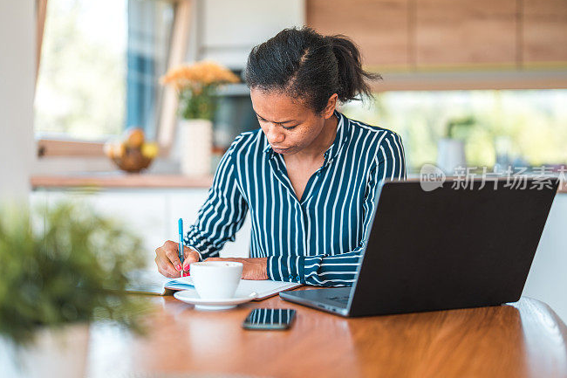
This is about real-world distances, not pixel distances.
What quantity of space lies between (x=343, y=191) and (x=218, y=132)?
268 cm

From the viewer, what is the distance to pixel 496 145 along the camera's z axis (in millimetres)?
4534

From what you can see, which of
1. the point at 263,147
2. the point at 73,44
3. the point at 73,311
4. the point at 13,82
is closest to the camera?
the point at 73,311

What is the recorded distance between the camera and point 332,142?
1.85 m

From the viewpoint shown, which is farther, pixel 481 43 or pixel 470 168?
pixel 481 43

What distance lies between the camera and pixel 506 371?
84 centimetres

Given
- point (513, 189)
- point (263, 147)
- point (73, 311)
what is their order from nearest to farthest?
point (73, 311), point (513, 189), point (263, 147)

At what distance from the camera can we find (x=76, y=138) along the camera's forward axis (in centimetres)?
339

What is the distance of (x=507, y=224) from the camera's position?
3.68 feet

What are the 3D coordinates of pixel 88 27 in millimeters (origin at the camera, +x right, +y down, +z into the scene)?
(-960, -795, 3481)

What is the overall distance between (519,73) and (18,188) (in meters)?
3.11

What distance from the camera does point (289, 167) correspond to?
186 centimetres

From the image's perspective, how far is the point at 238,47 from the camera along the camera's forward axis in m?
4.40

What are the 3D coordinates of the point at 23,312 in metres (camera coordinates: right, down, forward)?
(-0.20, 0.09, 0.54)

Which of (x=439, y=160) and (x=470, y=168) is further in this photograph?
(x=439, y=160)

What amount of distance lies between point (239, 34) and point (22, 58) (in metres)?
1.86

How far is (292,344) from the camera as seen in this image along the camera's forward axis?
0.93 metres

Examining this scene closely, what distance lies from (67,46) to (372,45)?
193cm

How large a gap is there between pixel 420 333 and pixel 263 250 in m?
0.86

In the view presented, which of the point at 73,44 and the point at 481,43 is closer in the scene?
the point at 73,44

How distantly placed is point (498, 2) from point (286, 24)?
1.28 metres

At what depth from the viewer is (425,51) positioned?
4.38 meters

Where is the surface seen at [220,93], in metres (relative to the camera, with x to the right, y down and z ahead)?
(-0.38, -0.57, 4.24)
